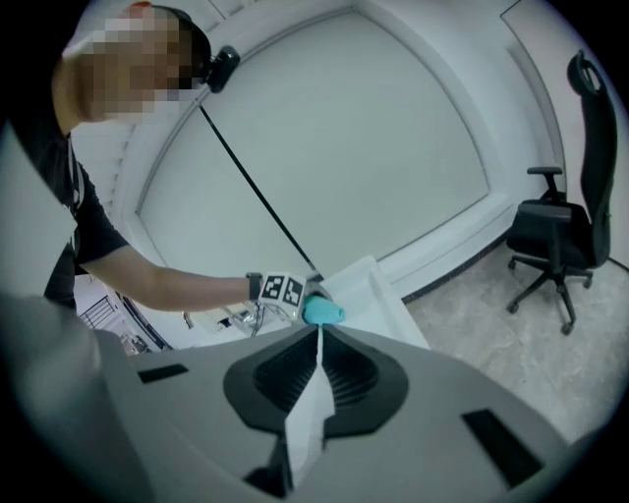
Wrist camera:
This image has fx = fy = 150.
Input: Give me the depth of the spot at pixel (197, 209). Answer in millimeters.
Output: 1194
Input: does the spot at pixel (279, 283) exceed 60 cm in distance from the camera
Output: no
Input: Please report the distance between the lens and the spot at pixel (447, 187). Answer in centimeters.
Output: 89.2
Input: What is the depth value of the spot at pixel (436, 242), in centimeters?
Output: 96.6
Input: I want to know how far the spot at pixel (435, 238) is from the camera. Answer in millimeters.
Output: 986
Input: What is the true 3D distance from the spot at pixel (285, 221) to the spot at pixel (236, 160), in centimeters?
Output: 66.3
